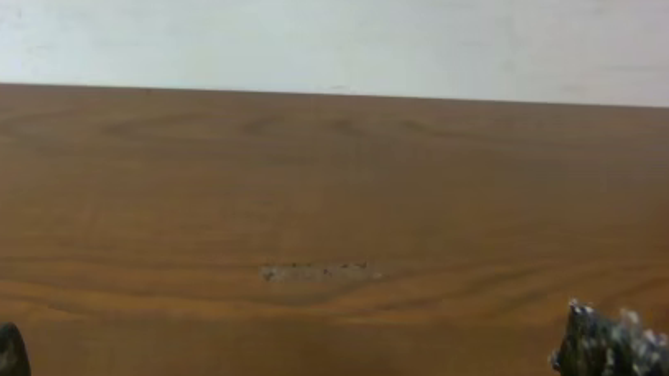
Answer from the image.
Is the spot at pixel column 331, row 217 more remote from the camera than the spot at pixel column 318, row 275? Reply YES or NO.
YES
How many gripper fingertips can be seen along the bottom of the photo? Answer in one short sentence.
Two gripper fingertips are partly visible, one in each bottom corner.
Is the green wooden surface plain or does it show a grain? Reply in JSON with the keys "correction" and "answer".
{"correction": "The wooden surface is brown, not green.", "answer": "It shows a wood grain."}
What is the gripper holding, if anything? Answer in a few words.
Nothing that can be seen.
